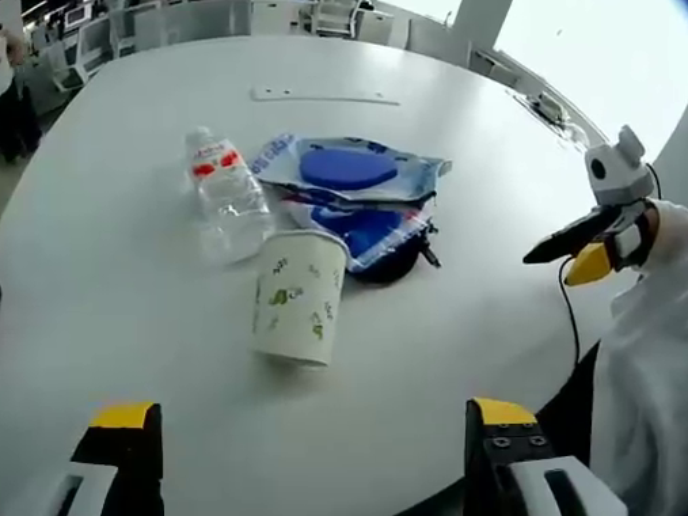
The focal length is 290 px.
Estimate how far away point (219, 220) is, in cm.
25.8
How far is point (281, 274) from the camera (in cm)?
18.3
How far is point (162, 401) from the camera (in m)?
0.182
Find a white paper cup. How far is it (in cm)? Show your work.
Pixel: (300, 279)
Edge pixels: (287, 358), (307, 231)
Size in the image = √((307 − 287)² + (358 − 231)²) = 129 px
Actual size ≈ 8.3 cm
Depth = focal length × actual size / size in the image = 290 × 8.3 / 129 = 18.7 cm
